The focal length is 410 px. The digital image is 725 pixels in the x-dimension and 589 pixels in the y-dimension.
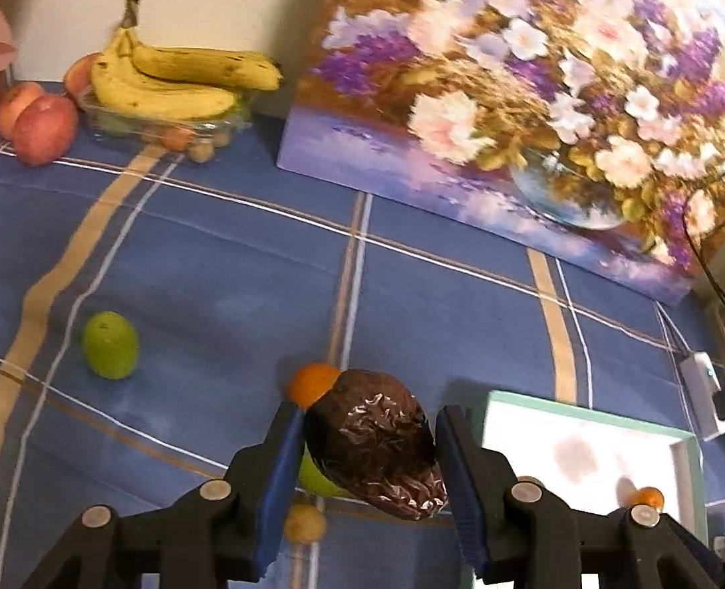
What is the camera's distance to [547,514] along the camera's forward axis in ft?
0.21

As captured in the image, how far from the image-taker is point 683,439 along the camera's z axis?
0.32 m

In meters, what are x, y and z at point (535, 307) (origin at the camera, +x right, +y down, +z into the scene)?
(0.172, 0.012, 0.382)

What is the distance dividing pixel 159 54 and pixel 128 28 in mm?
60

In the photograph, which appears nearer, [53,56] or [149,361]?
[149,361]

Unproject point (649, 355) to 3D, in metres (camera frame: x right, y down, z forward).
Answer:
(0.353, 0.073, 0.408)

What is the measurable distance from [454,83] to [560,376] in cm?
28.6

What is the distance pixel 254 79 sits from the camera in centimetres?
33.8

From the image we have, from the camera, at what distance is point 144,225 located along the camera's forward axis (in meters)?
0.31

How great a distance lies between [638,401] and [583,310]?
0.12 m

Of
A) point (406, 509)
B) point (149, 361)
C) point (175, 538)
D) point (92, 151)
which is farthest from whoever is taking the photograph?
point (92, 151)

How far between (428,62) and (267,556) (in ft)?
1.23

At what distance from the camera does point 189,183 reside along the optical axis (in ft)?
1.15

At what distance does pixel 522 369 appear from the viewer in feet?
1.08

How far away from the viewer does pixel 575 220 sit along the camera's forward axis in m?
0.42

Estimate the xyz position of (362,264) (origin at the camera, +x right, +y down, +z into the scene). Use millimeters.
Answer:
(0, -25, 349)

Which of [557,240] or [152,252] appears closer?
[152,252]

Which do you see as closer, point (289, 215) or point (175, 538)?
point (175, 538)

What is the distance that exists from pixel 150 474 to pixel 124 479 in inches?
0.71

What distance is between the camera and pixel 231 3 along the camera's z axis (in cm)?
33.9

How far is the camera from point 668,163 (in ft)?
1.17

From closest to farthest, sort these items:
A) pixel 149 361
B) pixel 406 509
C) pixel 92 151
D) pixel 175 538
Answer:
pixel 175 538
pixel 406 509
pixel 149 361
pixel 92 151

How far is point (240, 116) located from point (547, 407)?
0.39m
